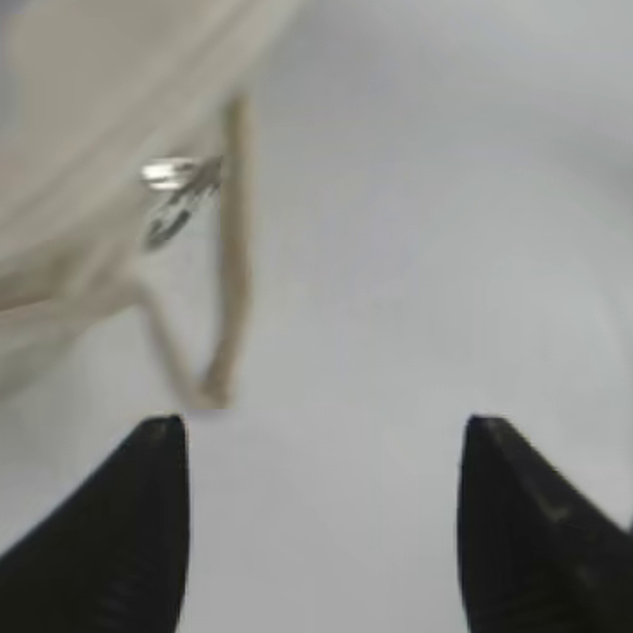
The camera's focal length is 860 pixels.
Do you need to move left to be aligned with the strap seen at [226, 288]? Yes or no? yes
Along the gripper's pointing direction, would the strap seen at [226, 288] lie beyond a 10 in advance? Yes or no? no
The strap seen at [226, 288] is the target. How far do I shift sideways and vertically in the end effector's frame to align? left by 1.2 in / down by 1.9 in
